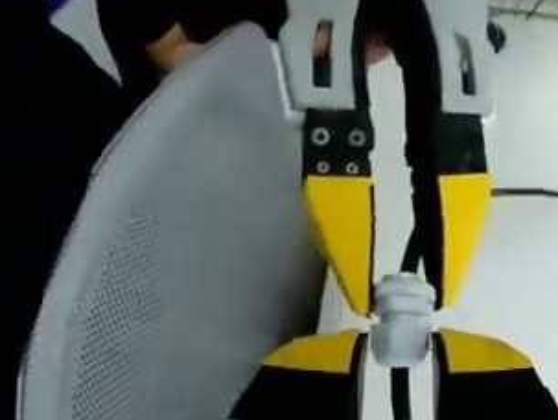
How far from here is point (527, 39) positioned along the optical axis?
1.333ft

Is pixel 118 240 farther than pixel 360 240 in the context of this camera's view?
Yes

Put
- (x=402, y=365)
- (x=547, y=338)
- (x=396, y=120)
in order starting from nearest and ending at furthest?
(x=402, y=365) < (x=547, y=338) < (x=396, y=120)

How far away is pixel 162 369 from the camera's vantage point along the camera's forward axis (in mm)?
252

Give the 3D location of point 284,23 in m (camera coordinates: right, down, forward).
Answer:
(0.000, -0.064, 0.124)

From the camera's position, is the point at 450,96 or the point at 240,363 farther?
the point at 240,363

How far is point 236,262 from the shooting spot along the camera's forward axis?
301 millimetres

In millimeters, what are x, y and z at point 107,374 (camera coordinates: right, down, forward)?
(-114, 106, 215)

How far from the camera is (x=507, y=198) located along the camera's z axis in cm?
30.8

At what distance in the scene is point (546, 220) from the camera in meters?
0.285

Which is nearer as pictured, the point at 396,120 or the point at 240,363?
the point at 240,363

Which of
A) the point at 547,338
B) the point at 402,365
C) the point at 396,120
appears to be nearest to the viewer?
the point at 402,365

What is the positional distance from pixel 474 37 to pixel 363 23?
4.3 centimetres

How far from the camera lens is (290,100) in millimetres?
122

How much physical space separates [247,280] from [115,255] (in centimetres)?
10.9

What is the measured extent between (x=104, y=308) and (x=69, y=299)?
0.027m

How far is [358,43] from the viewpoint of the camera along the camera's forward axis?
0.125 m

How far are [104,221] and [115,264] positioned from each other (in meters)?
0.027

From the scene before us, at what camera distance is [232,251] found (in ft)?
0.980

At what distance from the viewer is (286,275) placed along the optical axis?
1.080ft

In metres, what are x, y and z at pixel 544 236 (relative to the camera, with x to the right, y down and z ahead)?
(0.223, 0.031, 0.279)

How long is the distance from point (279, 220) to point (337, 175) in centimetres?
21.0

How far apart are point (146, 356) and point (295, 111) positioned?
20.5cm
